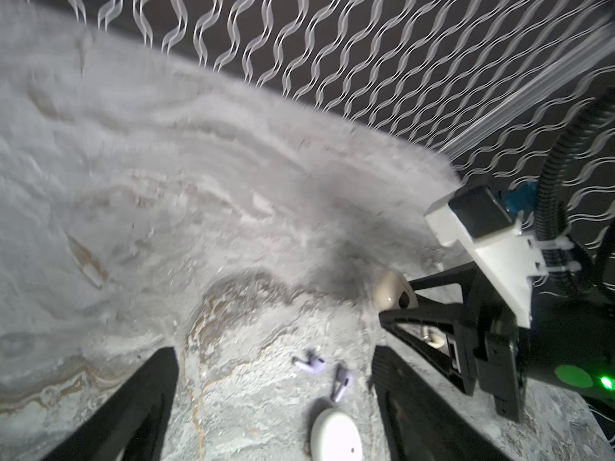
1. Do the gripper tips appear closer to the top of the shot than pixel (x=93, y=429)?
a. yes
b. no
a
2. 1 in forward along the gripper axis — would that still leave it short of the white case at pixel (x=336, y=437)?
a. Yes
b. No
a
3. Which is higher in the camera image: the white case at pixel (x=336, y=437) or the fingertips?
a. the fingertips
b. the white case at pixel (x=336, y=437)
a
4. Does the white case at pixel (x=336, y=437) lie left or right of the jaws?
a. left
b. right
b
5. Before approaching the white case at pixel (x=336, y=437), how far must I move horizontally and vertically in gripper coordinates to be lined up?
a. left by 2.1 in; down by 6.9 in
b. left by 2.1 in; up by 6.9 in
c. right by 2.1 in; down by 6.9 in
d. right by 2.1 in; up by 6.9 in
c
